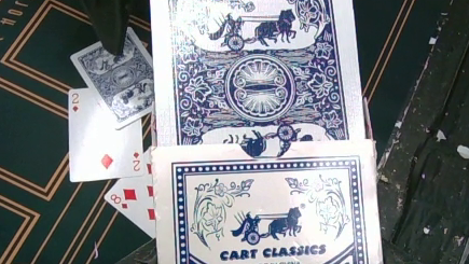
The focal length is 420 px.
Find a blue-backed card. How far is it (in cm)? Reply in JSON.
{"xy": [257, 58], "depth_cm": 13.1}
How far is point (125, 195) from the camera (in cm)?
36.5
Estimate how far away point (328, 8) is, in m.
0.137
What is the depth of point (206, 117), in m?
0.126
